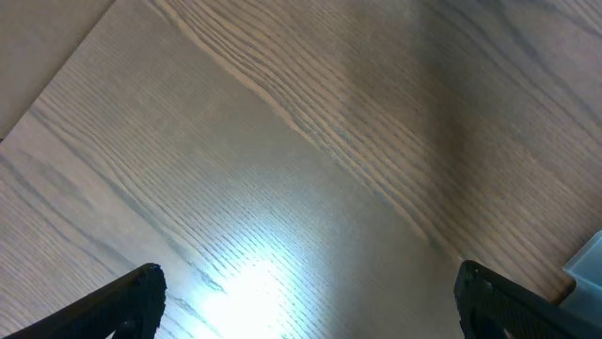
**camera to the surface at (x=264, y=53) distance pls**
34.7cm

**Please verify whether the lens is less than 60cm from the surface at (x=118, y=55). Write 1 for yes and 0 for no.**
1

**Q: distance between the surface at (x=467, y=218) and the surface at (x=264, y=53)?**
29.1cm

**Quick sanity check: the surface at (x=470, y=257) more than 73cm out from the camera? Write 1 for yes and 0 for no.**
0

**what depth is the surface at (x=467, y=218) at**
33.2cm

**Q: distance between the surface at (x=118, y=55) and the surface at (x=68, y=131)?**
10.9cm

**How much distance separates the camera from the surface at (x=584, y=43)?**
32.6cm

